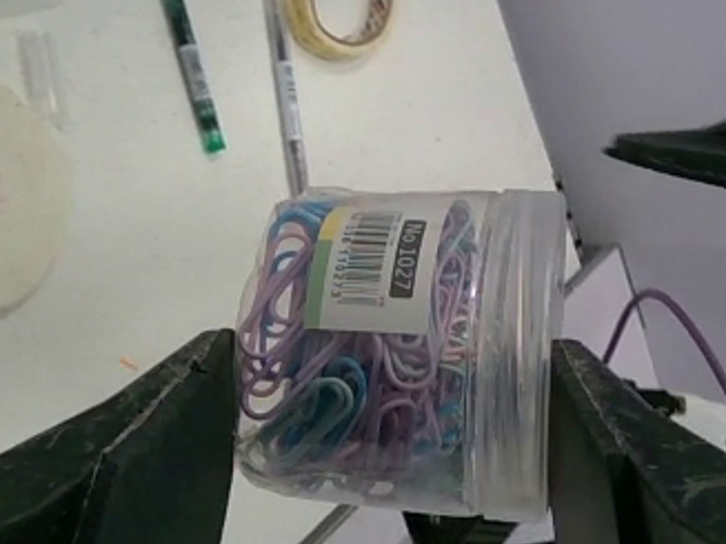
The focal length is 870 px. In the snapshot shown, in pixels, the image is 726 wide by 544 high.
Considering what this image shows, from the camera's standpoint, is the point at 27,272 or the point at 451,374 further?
the point at 27,272

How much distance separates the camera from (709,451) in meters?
0.09

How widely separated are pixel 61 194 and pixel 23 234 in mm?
27

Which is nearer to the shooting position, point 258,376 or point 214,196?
point 258,376

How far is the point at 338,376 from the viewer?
14.4 centimetres

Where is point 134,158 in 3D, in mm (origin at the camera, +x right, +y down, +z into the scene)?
(-116, -58, 451)

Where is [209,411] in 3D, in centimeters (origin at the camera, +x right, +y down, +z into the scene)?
(-2.2, 2.0, 12.9)

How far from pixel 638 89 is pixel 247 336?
0.68m

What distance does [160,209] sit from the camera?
46.1cm

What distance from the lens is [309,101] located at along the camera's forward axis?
55.1cm

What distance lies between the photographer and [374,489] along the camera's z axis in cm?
14.4

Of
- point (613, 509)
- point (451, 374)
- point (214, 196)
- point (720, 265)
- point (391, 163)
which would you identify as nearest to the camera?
point (613, 509)

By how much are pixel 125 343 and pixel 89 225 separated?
0.06 m

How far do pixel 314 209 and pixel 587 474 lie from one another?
76 millimetres

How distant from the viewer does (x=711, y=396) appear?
847 millimetres

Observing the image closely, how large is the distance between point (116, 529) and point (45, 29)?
1.250 feet

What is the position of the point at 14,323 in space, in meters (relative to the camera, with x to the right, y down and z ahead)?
(-0.154, 0.023, 0.396)

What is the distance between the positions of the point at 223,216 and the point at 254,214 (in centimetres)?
2.3

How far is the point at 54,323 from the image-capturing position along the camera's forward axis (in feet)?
1.35

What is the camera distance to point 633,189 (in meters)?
0.80

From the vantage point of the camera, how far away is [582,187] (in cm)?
82.8

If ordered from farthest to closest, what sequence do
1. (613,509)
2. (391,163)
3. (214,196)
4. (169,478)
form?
(391,163) → (214,196) → (169,478) → (613,509)
